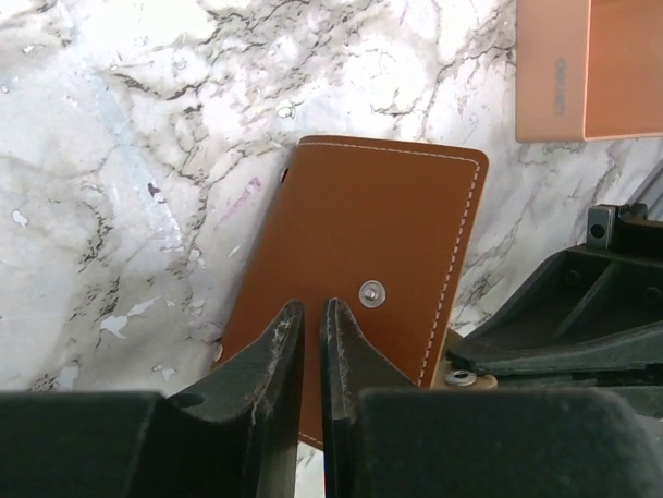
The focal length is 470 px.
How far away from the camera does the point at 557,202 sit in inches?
13.94

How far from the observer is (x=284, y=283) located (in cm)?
17.1

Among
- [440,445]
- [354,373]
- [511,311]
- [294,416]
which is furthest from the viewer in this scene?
[511,311]

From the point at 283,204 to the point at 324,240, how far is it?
26 millimetres

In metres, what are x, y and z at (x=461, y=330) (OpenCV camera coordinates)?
(0.081, 0.051, 0.294)

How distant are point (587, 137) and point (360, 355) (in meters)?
0.244

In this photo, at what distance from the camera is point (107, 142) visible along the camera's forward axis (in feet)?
0.483

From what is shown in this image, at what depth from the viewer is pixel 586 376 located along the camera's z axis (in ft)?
0.498

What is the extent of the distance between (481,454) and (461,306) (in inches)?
10.55

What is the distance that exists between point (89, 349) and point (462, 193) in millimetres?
129

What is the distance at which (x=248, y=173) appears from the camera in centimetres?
18.0

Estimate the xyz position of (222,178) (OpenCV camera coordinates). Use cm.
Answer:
(-4.0, -2.6, 17.4)

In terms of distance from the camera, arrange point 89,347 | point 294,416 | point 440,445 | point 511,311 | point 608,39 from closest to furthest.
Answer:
point 440,445
point 294,416
point 89,347
point 511,311
point 608,39

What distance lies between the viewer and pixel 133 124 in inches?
5.95

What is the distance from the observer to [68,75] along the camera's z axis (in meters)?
0.138

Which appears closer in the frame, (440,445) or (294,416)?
(440,445)

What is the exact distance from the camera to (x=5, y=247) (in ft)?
0.440

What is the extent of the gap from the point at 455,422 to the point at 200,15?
6.49 inches

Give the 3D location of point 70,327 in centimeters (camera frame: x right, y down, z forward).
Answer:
(-8.2, 2.5, 14.8)

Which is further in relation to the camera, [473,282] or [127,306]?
[473,282]

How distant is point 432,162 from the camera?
0.506ft

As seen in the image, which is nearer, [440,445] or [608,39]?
[440,445]

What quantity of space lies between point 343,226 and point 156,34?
0.285 ft
